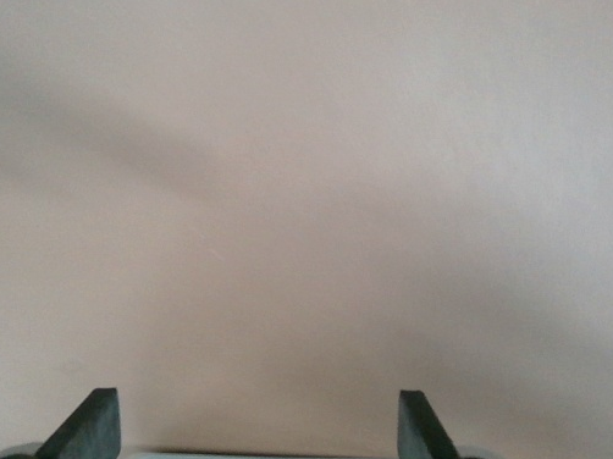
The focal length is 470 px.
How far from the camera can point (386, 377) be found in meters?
0.432

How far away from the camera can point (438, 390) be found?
440mm

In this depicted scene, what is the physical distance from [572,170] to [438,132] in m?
0.112

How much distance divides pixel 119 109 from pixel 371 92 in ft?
0.595

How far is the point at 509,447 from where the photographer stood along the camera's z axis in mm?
471

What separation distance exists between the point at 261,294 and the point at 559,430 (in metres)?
0.328

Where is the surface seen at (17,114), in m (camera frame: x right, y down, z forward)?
(-0.207, -0.083, 0.330)

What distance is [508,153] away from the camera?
365 millimetres

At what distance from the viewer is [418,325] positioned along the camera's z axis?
414mm

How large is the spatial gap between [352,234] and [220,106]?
14.1cm

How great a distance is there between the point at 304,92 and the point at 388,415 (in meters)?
0.306

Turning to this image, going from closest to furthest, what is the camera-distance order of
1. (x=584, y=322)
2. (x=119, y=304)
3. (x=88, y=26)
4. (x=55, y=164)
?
(x=88, y=26) < (x=55, y=164) < (x=119, y=304) < (x=584, y=322)

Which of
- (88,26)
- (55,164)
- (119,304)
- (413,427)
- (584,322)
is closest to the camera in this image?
(413,427)

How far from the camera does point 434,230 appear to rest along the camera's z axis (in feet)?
1.259

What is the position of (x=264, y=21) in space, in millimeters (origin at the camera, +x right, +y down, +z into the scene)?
(-29, -141, 321)

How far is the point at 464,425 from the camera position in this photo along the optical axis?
0.457 metres

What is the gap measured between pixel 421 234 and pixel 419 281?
4.2 cm

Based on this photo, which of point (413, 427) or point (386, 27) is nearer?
point (413, 427)

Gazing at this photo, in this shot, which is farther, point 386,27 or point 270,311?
point 270,311

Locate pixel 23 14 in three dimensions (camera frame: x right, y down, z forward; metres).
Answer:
(-0.189, -0.144, 0.309)

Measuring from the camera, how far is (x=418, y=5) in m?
0.325

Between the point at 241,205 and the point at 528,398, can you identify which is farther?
the point at 528,398

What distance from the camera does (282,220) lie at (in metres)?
0.372
